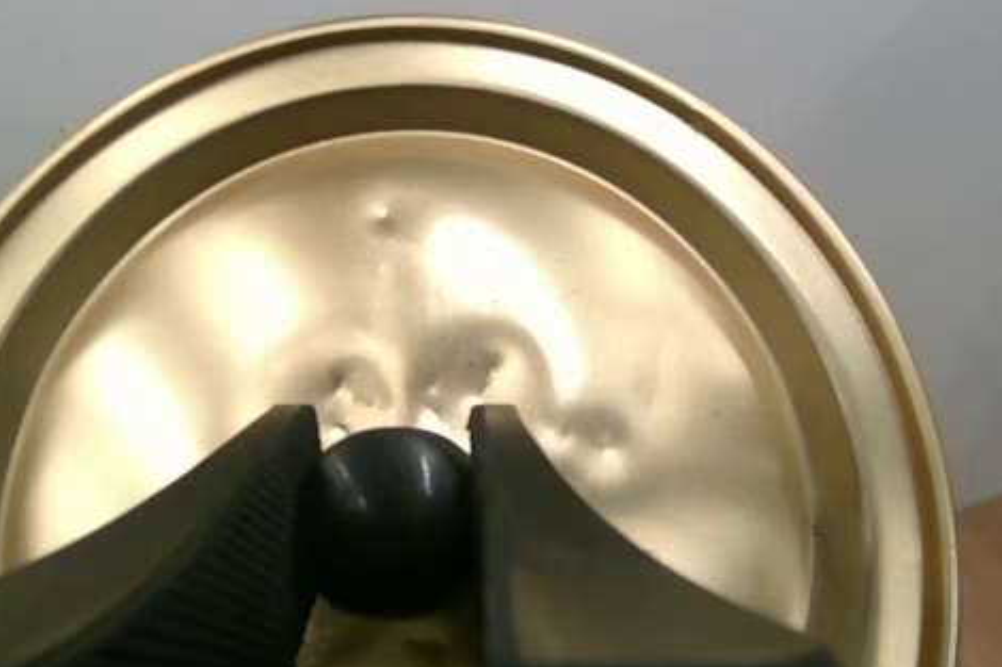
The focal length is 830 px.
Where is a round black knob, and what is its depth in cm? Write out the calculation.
Position in the image: (386, 506)
Edge pixels: (385, 429), (385, 616)
Span in the image = 616 - 429 = 187 px
True span ≈ 2.5 cm
Distance = focal length × true span / span in the image = 830 × 2.5 / 187 = 11.1 cm
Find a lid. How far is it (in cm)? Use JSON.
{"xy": [391, 222], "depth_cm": 15.5}
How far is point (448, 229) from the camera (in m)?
0.15
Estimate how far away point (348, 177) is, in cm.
15.7
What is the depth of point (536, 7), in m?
0.43
